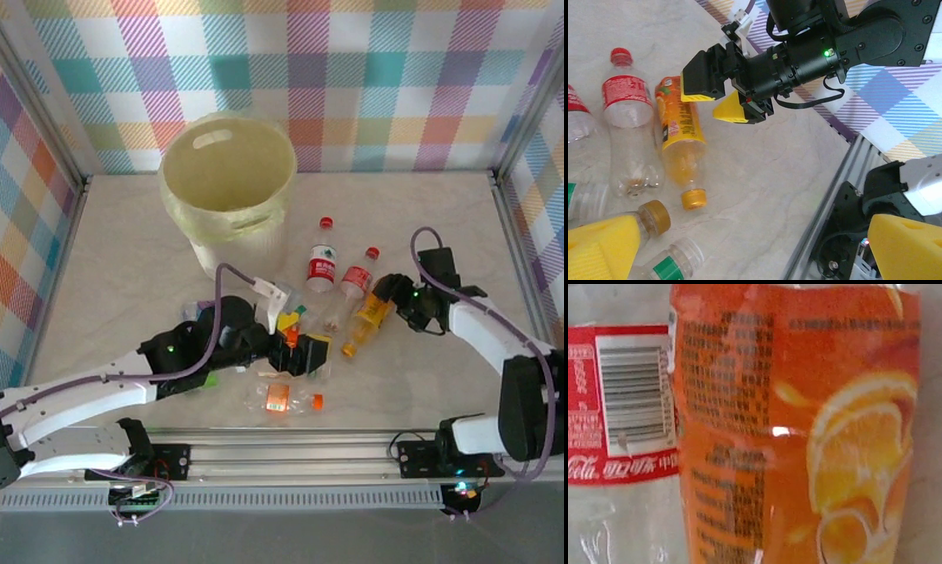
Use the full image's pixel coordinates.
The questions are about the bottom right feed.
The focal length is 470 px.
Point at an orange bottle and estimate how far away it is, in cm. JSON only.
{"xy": [789, 494], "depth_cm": 9.6}
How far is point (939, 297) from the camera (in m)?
0.130
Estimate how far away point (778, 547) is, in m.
0.101
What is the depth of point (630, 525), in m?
0.147
